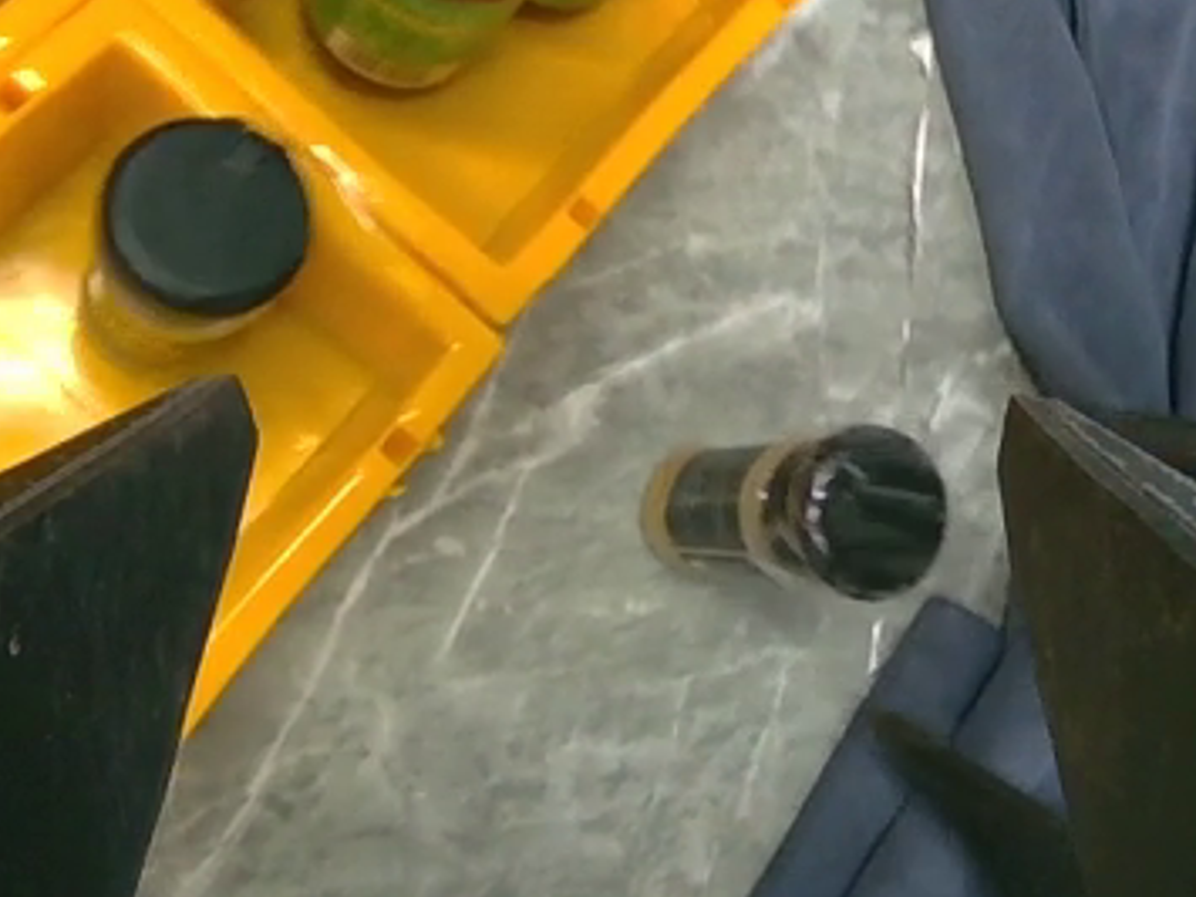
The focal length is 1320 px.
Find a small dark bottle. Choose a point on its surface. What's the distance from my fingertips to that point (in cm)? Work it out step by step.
Where the fingertips would meet: at (623, 418), depth ≈ 14.9 cm
Small dark bottle: at (840, 507), depth ≈ 30.5 cm
Forward = object depth − fingertip depth = 30.5 − 14.9 = 15.6 cm
Right of the fingertips ≈ 4.4 cm
Down from the fingertips ≈ 3.9 cm
Total distance = √(forward² + right² + down²) = √(15.6² + 4.4² + 3.9²) = 16.7 cm
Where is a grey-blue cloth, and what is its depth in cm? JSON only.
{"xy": [1079, 42], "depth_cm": 49.6}
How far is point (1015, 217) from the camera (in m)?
0.465
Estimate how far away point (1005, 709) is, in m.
0.414
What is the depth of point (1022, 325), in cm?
46.0
